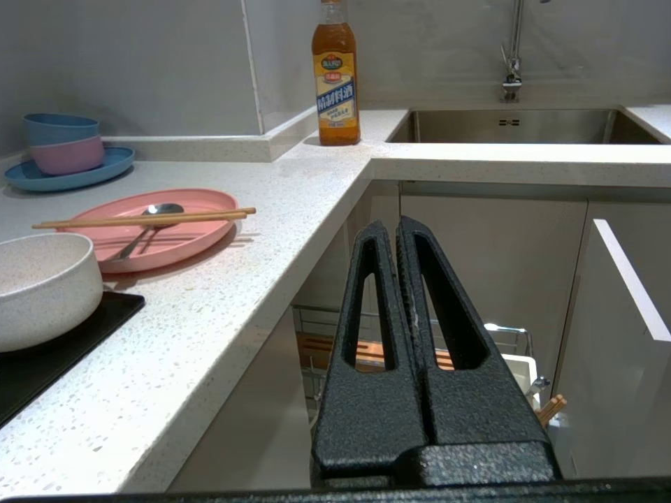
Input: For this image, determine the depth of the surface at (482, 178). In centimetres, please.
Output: 74.8 cm
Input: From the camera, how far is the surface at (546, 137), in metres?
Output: 1.124 m
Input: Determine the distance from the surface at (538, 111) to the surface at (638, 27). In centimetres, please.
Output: 29.2 cm
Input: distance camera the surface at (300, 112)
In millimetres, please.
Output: 931 mm
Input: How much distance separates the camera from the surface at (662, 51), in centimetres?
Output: 105.9 cm
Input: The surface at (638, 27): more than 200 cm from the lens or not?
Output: nope
